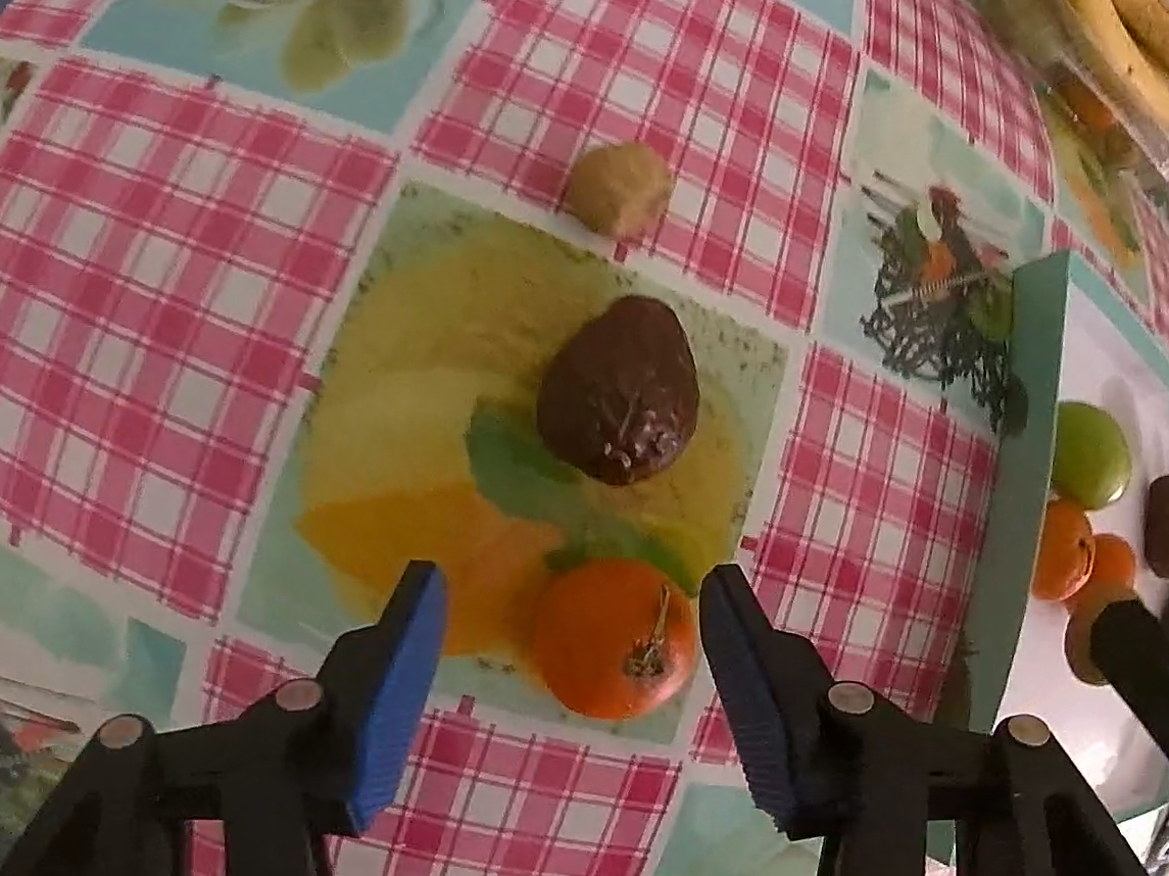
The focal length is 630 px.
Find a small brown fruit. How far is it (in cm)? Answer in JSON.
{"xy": [617, 191], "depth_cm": 14.1}
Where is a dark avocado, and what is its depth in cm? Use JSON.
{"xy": [617, 407], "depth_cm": 12.6}
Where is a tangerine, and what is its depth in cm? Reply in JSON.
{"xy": [611, 647], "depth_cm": 11.8}
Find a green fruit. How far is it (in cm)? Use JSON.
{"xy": [1093, 454], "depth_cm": 16.9}
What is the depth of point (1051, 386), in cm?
17.0
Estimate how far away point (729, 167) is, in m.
0.174
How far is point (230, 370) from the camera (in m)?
0.131
